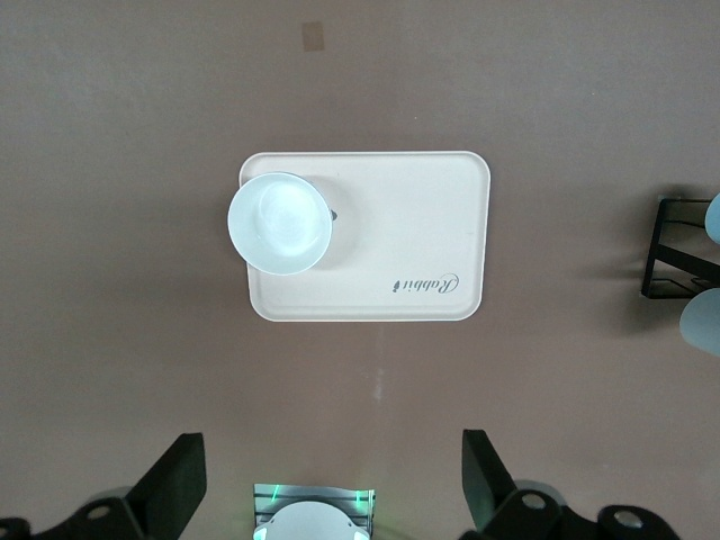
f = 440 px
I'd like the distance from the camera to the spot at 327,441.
Approximately 26.0 inches

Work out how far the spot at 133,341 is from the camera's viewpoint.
Approximately 24.1 inches

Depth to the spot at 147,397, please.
Approximately 25.2 inches

